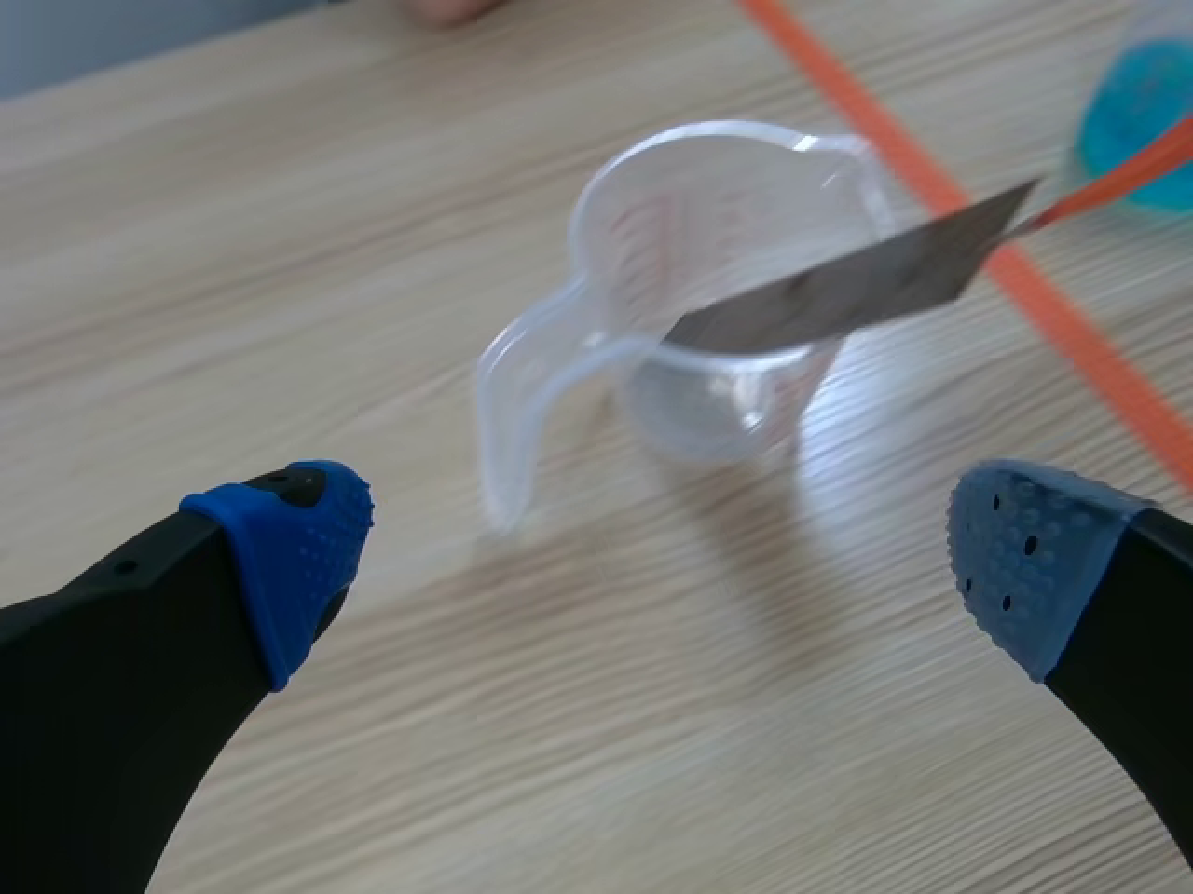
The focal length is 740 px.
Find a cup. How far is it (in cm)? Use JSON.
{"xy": [714, 209], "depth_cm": 24.8}
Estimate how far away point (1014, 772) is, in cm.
21.7
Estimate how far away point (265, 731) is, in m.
0.240
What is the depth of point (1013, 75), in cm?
36.5
